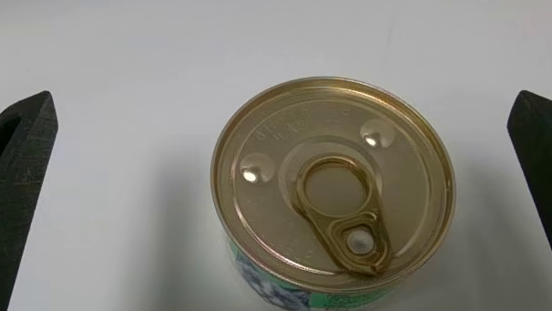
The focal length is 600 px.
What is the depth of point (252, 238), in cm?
15.7
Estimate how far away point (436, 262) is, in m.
0.20
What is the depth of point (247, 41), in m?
0.25
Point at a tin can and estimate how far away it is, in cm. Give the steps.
Location: (332, 165)
Edge pixels: (225, 227), (447, 156)
Apparent size = √((447 - 225)² + (227 - 156)²) = 233 px
True size ≈ 6.8 cm
Depth = focal length × true size / apparent size = 600 × 6.8 / 233 = 17.5 cm
